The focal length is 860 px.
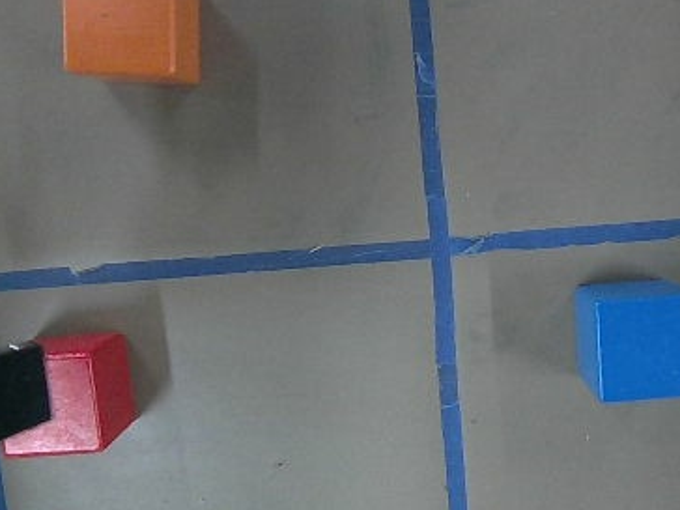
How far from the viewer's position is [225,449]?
0.47 meters

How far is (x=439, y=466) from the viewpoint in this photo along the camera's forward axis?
45.7 cm

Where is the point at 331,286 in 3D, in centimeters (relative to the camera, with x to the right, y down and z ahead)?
(-0.4, 1.7, 45.1)

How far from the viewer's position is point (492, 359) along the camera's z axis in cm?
44.8

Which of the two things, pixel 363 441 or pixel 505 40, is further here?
pixel 363 441

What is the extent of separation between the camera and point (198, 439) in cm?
46.6

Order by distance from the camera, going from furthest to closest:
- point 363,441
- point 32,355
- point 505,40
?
point 363,441 → point 505,40 → point 32,355

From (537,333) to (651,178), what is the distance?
9.9 cm

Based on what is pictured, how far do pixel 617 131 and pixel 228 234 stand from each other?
0.20 metres

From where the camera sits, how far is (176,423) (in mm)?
466

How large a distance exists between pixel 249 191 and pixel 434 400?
145mm

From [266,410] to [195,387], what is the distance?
39mm

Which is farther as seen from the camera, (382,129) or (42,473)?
(42,473)

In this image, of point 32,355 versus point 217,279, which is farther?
point 217,279

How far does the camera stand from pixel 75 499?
47.5cm

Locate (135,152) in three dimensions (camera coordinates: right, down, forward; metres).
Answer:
(-0.103, -0.052, 0.451)

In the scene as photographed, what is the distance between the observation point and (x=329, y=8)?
0.43 m

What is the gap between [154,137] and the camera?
0.45 metres

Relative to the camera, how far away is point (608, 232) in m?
0.44

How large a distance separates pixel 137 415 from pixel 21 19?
0.21 metres

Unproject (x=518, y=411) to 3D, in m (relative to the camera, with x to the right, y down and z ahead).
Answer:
(0.095, 0.083, 0.450)

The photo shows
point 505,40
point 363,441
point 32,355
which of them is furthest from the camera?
point 363,441
